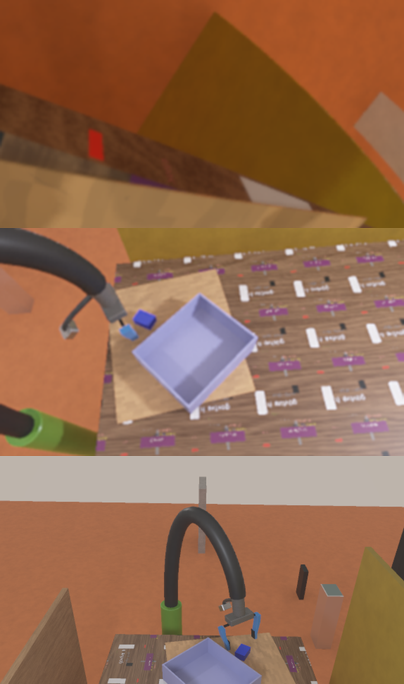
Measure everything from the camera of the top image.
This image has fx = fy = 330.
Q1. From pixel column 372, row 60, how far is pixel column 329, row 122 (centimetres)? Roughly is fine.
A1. 99 cm

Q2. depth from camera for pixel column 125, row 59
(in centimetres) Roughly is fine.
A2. 103 cm

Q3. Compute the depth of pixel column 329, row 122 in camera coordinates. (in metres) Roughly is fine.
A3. 0.54 m

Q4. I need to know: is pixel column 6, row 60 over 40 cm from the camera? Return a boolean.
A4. True

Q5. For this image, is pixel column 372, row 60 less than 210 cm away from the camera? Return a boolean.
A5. True

